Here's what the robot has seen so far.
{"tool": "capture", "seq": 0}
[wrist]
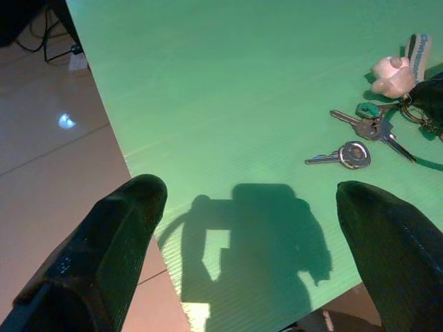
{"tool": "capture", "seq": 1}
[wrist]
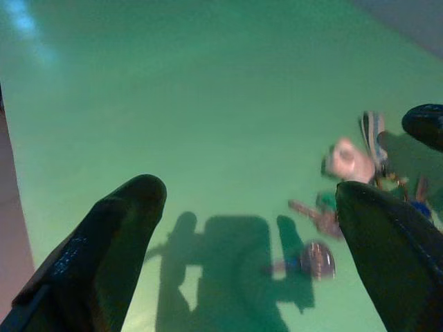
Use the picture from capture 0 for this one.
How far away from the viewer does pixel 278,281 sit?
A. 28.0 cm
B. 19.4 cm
B.
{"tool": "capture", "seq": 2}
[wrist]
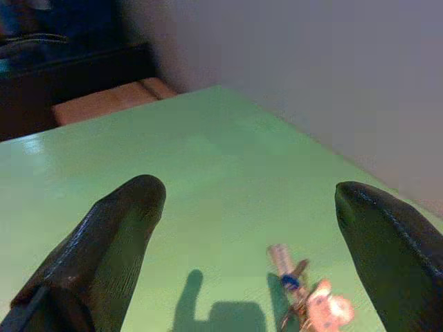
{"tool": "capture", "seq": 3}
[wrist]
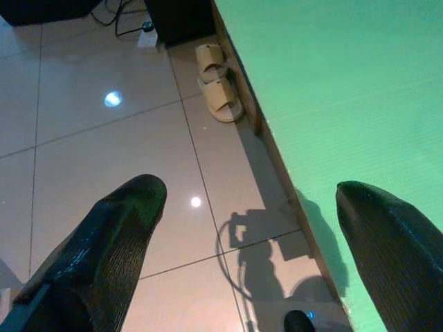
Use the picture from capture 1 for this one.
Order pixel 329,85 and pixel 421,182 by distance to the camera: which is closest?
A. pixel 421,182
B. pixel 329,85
A.
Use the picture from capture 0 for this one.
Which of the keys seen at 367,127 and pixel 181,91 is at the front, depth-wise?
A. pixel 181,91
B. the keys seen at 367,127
B.
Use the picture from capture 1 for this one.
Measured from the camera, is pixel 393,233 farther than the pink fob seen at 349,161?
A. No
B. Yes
A.
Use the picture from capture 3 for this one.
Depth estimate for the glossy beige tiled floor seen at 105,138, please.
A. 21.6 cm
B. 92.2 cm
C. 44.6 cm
B.
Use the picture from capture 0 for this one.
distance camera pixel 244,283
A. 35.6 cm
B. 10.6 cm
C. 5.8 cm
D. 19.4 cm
D.
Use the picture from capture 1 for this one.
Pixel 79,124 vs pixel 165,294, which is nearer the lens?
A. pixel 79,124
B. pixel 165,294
B.
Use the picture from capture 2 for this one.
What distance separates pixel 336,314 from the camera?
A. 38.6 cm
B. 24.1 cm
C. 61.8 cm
B.
